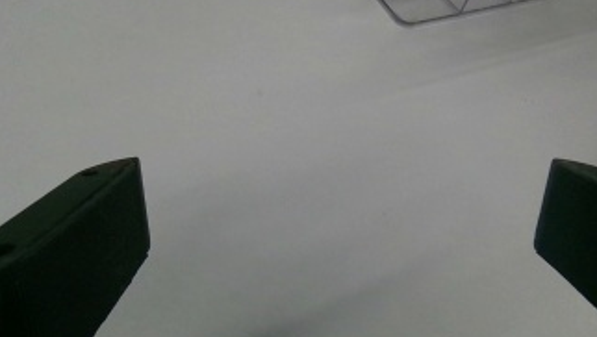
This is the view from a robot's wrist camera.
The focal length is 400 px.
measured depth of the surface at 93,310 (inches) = 3
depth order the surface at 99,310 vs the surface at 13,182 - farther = surface at 13,182
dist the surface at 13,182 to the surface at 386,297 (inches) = 6
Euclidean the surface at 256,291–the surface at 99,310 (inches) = 3
